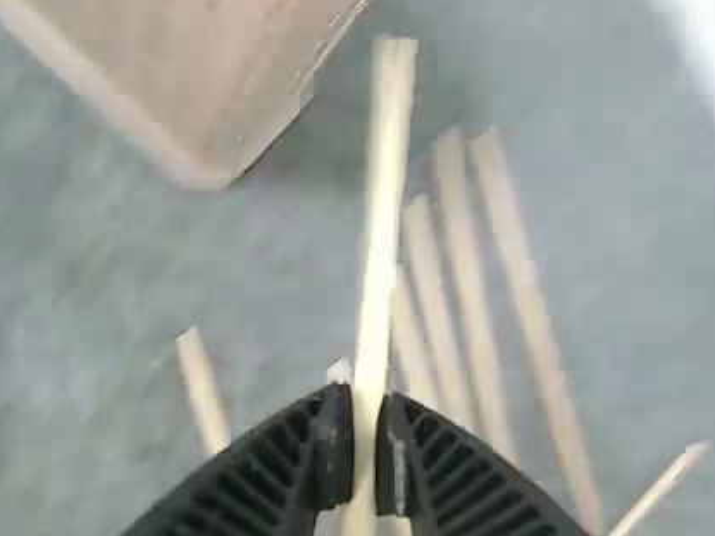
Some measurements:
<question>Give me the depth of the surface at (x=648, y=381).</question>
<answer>14.1 in</answer>
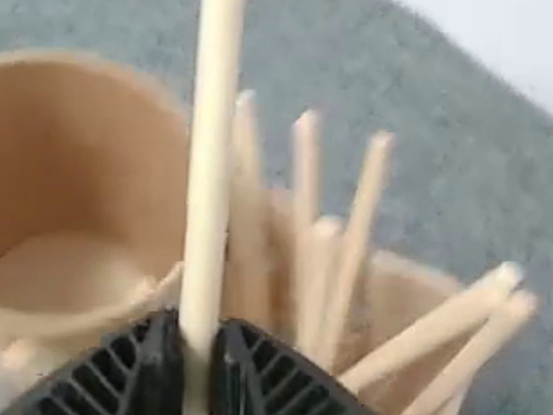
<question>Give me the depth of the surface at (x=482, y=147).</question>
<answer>16.9 in</answer>
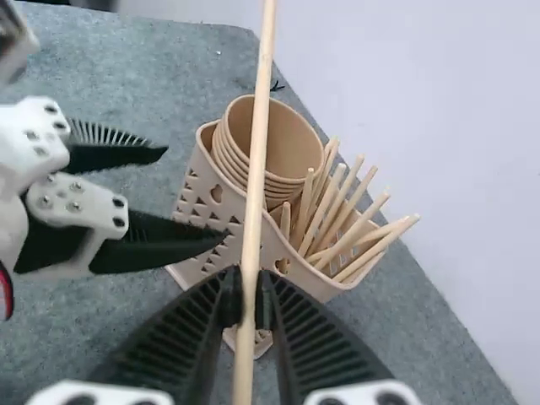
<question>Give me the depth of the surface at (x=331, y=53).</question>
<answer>22.9 in</answer>
